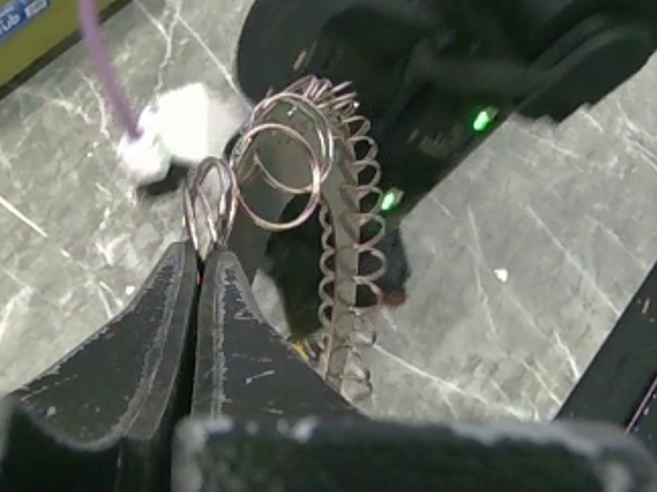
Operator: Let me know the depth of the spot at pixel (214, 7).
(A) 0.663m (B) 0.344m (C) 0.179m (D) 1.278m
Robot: A
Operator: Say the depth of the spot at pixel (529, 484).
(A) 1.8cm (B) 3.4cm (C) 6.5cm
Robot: B
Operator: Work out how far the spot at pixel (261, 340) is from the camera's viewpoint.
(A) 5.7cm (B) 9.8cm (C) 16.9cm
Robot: B
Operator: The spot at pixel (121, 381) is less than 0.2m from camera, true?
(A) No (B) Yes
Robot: B
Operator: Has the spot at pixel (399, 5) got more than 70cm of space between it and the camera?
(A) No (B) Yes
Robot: A
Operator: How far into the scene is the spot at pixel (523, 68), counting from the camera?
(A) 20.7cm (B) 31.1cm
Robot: B
